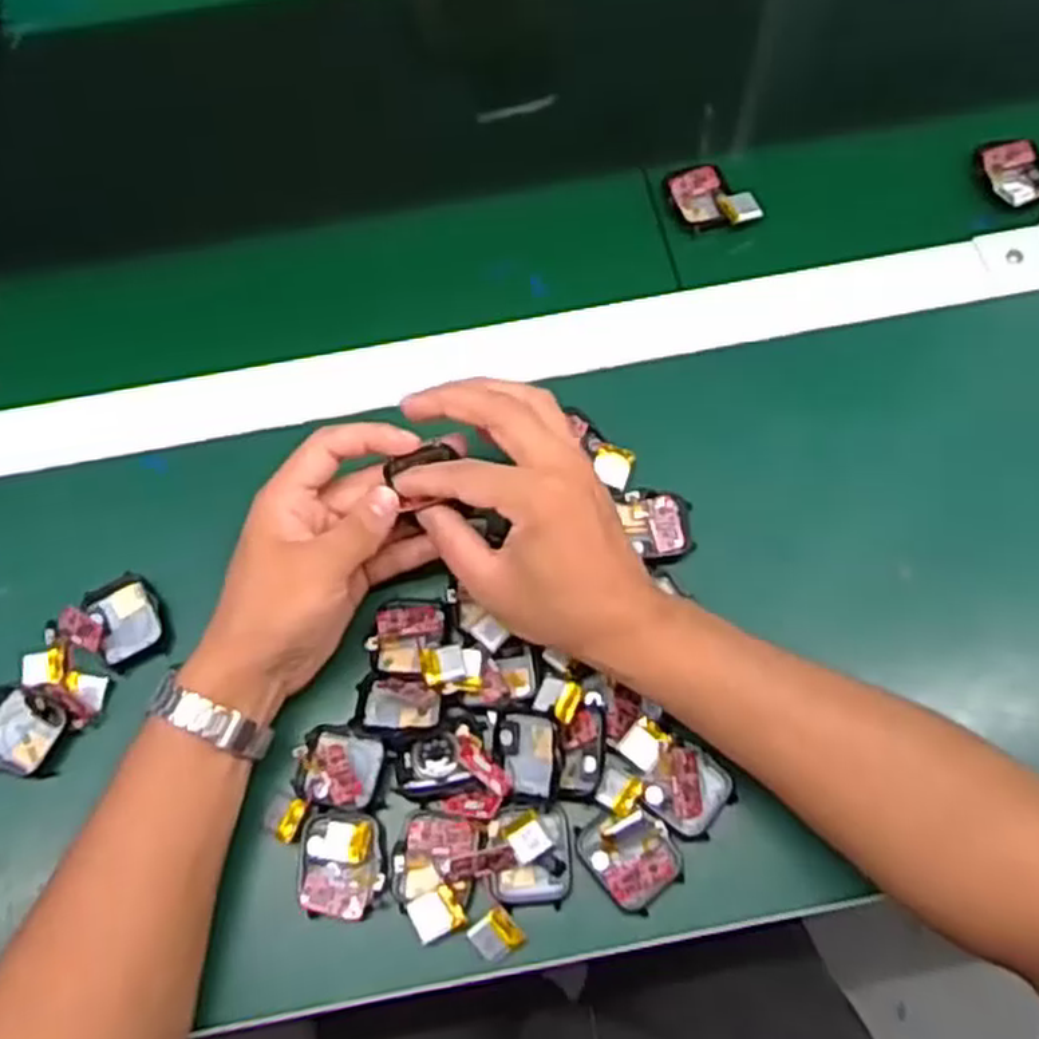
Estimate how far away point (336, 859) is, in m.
0.453
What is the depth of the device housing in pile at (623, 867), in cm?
45.1
